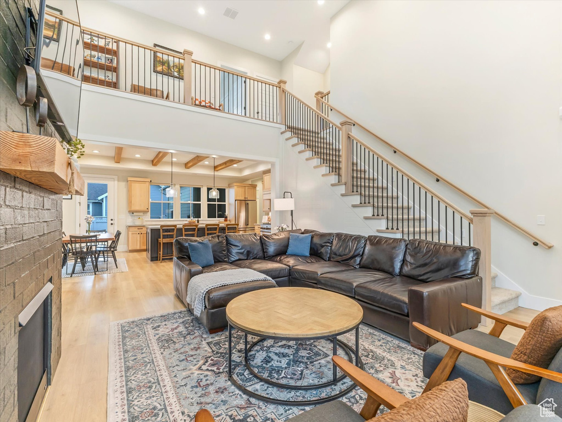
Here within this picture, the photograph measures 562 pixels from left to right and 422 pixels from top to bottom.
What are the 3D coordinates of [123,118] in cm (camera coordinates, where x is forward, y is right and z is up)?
(485, -278, 164)

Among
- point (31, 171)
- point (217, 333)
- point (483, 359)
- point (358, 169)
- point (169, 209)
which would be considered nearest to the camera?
point (31, 171)

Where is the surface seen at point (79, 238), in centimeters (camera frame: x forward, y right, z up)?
(514, -377, -51)

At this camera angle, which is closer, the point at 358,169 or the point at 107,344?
the point at 107,344

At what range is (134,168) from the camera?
341 inches

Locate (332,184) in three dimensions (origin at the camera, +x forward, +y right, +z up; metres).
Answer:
(5.11, 0.96, 0.50)

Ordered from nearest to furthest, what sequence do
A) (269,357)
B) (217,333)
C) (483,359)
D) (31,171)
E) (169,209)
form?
(31,171)
(483,359)
(269,357)
(217,333)
(169,209)

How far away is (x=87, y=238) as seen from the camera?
5277 millimetres

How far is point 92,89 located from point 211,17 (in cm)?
401

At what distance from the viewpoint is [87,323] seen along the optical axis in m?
3.00

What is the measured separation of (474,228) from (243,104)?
7.39 metres

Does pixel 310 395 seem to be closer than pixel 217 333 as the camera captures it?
Yes

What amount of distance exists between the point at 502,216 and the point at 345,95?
4.16 m

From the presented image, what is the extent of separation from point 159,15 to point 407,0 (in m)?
5.81

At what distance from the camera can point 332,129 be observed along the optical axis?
6.19 metres

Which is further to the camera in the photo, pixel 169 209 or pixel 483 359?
pixel 169 209

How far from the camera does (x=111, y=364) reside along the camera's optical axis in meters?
2.19

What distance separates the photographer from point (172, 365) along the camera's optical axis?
2.17 metres

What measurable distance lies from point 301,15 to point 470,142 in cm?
524

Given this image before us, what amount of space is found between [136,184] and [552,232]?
9.72 meters

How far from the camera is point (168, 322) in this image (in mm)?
3021

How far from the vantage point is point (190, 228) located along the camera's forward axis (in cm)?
731

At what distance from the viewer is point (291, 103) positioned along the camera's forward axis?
6703mm
